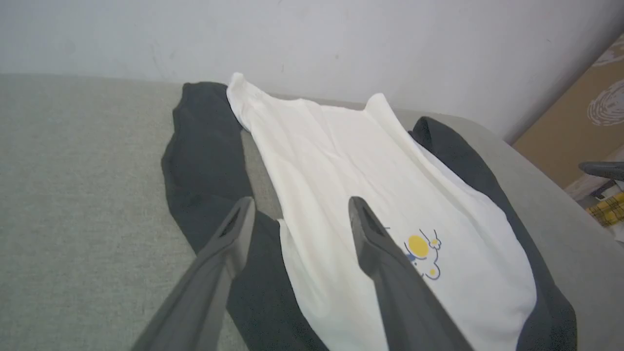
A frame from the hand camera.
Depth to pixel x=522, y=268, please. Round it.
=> Roughly 0.25 metres from the viewpoint.
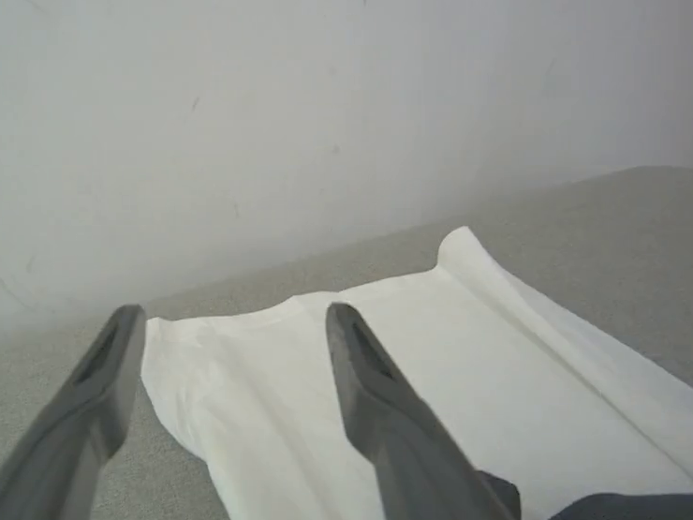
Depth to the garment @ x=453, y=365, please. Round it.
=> Roughly 0.31 metres from the viewpoint.
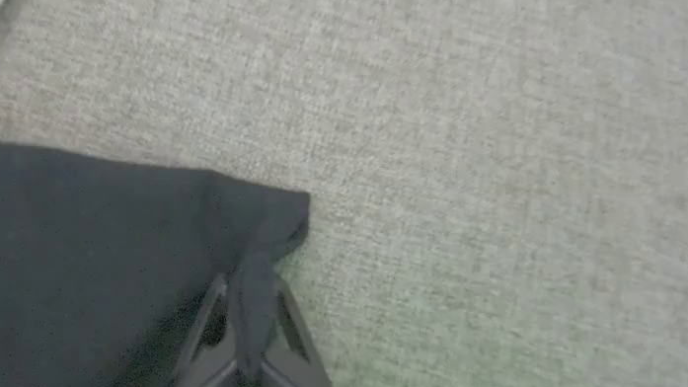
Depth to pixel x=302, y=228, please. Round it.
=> Roughly 0.10 metres from the viewpoint.
